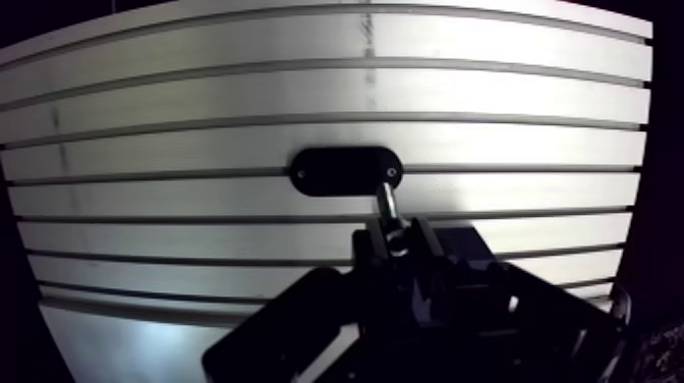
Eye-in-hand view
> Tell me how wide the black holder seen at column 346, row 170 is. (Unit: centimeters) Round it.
Somewhere near 5 cm.
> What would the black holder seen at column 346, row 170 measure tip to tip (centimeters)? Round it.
I'd guess 11 cm.
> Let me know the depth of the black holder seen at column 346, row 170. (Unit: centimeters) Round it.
Close to 36 cm.
